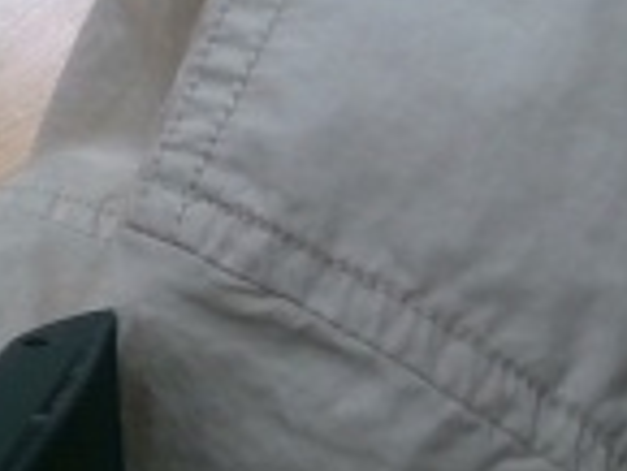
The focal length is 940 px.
**How far back from the lens is pixel (2, 205)?**
0.123 meters

**At what distance from the camera does pixel (41, 369) appear?**
0.085 meters

**Would you say pixel (110, 218) or pixel (144, 295) is farther from the camera?**
pixel (110, 218)

**camera to pixel (261, 41) distance pls**
0.102 meters

**What's the range from the camera to pixel (590, 231)?**
0.101 meters

**In this picture, how far from the camera is pixel (590, 84)?**
0.106 meters

